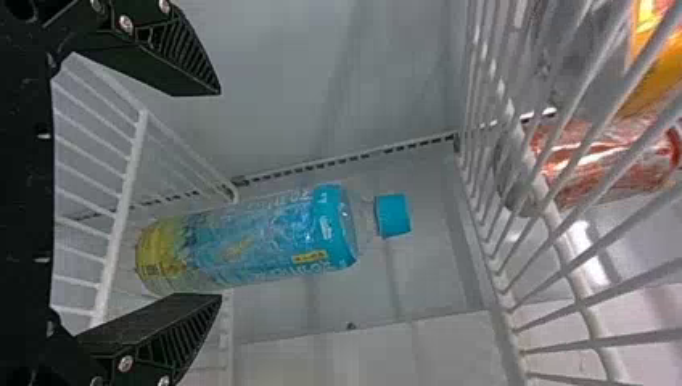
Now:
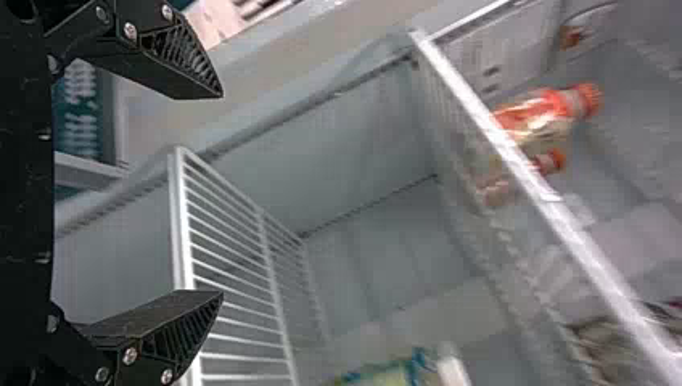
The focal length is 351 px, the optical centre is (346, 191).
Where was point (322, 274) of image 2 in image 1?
hidden
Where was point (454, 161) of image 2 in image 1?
[503, 97]
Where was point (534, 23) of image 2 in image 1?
out of view
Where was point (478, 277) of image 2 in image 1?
[478, 310]
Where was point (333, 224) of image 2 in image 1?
[289, 179]
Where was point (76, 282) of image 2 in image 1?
out of view
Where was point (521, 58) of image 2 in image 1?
out of view
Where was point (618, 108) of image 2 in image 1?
out of view
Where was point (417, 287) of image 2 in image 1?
[384, 300]
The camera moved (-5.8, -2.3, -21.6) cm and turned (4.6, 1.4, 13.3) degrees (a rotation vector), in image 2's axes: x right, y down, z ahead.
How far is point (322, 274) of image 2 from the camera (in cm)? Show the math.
In image 1: hidden, so can't triangulate
Estimated depth ≈ 63.9 cm
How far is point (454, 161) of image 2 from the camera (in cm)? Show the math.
In image 1: (503, 97)
Lens distortion: small
Corrected for the turn = (503, 97) rotated by (-4.6, -1.4, -13.3) degrees = (468, 96)
Disparity in y = 96 - 161 = -65 px
Pixels from centre = 96 - 191 = -95 px
Depth = (focal length * move down - pixels from centre * move ahead) / disparity = (351 * (-2.3) - (-95) * (-21.6)) / (-65) = (-807.3 - 2052) / (-65) = -2859.3 / (-65) = 44.0 cm
